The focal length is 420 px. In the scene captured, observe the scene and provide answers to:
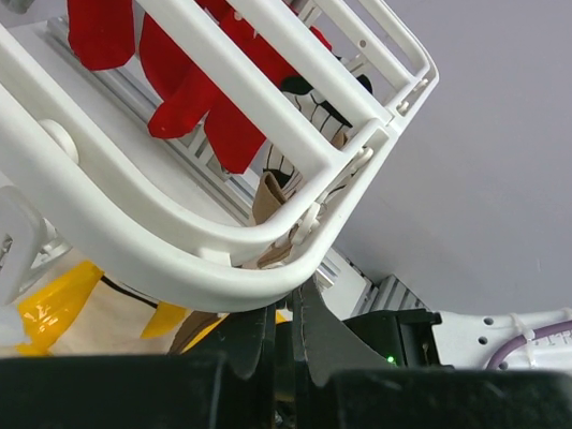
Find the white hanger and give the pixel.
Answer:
(149, 239)

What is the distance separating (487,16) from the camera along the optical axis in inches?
21.13

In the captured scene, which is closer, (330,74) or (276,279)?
(276,279)

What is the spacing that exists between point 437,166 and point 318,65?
1.609ft

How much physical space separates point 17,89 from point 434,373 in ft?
0.41

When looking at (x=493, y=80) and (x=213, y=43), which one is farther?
(x=493, y=80)

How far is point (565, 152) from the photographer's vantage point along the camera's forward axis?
0.57m

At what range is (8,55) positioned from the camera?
0.11 metres

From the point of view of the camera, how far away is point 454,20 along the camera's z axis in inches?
21.84

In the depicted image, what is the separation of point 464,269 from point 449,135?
9.73 inches

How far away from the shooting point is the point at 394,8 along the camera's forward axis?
0.58 metres

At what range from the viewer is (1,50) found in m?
0.11

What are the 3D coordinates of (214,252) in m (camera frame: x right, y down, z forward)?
(-0.020, 0.010, 0.114)

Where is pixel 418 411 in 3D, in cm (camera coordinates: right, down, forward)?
(1.0, 1.5, 3.1)

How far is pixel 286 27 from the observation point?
0.23 metres

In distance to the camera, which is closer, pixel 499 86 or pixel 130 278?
pixel 130 278

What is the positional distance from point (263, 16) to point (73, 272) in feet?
1.16

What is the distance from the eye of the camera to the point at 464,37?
559mm
